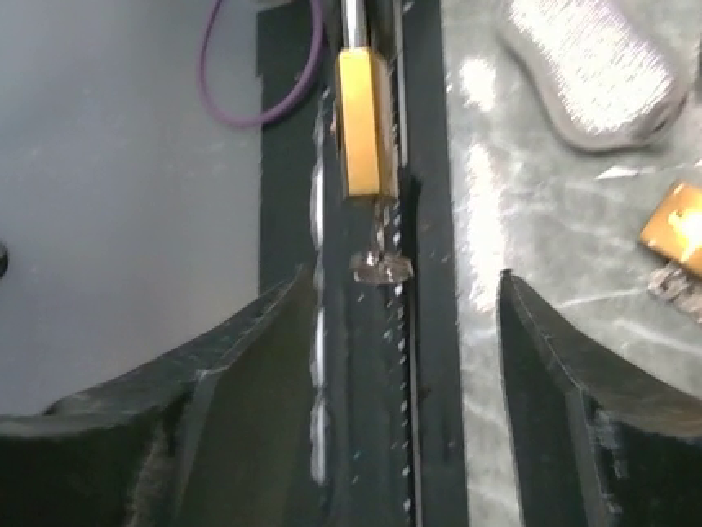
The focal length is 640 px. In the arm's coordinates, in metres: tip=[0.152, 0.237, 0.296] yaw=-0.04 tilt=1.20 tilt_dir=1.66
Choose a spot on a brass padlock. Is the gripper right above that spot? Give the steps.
Brass padlock: at (696, 230)
Spot straight below the gripper: (566, 367)
Gap right in the image ~ 0.085 m
Gap up in the image ~ 0.078 m
Image right, in the arm's axes = (cos(yaw), sin(yaw)) = (cos(-0.04), sin(-0.04)) = (0.999, -0.040)
Image up, in the arm's axes = (-sin(yaw), cos(yaw)) = (0.040, 0.999)
Move = gap right * image right + gap up * image up = 0.085 * (0.999, -0.040) + 0.078 * (0.040, 0.999) = (0.088, 0.075) m
New position = tip + move = (0.152, 0.237) + (0.088, 0.075) = (0.240, 0.312) m
Length of the move = sqrt(0.088**2 + 0.075**2) = 0.116 m
Lined up (within 0.02 m)? 0.116 >= 0.02, so no
